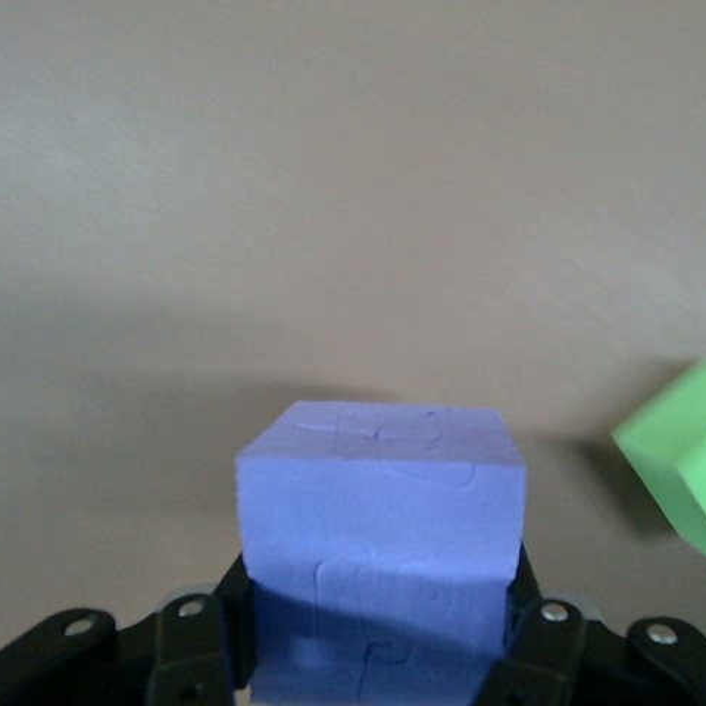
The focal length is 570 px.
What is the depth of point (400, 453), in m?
0.12
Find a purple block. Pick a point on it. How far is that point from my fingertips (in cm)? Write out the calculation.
Where the fingertips would meet: at (388, 574), depth ≈ 16.4 cm
Purple block: at (381, 511), depth ≈ 11.6 cm
Ahead = object depth - fingertip depth = 11.6 - 16.4 = -4.8 cm
Right of the fingertips ≈ 0.2 cm
Down from the fingertips ≈ -3.1 cm
Straight-line distance = √(ahead² + right² + down²) = √((-4.8)² + 0.2² + (-3.1)²) = 5.7 cm
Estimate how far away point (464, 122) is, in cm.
25.0
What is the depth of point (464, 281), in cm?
25.6
